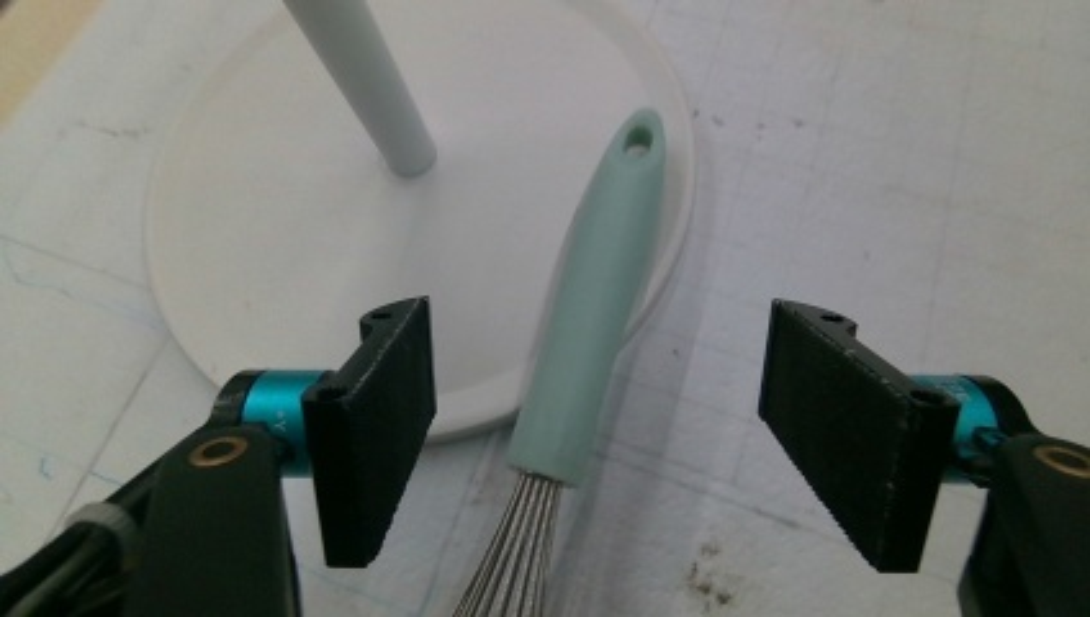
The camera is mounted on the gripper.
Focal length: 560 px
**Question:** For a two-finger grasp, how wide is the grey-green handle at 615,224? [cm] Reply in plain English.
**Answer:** Approximately 2.3 cm.

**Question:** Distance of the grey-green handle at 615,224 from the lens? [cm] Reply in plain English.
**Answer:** It's 17.2 cm away.

